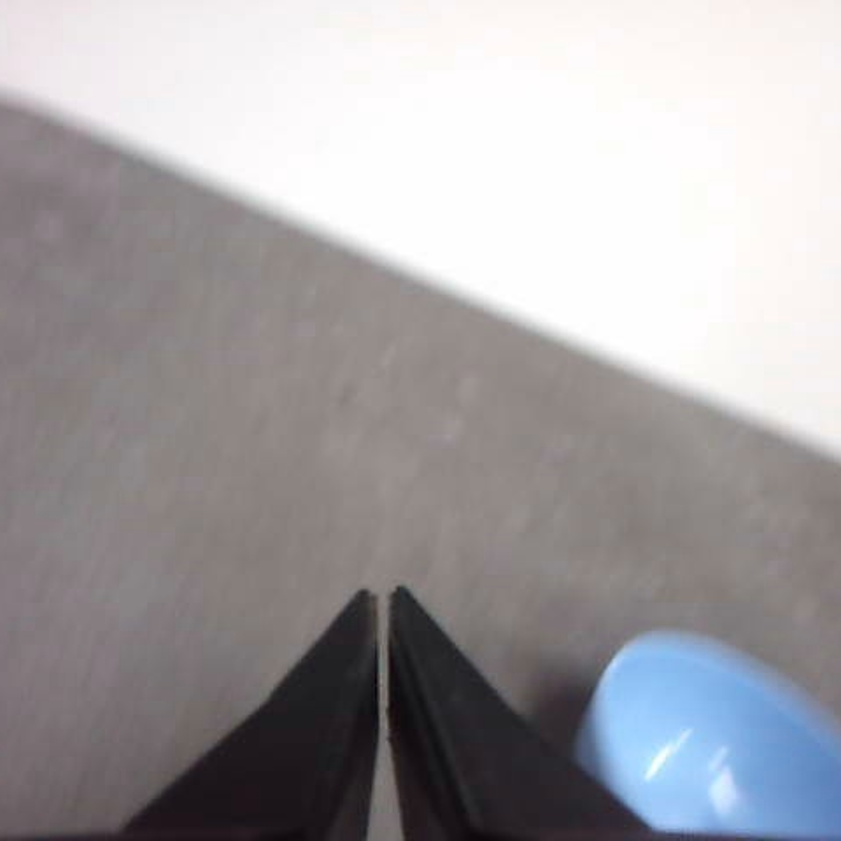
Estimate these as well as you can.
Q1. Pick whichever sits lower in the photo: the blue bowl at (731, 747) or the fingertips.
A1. the blue bowl at (731, 747)

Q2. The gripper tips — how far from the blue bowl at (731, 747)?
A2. 266mm

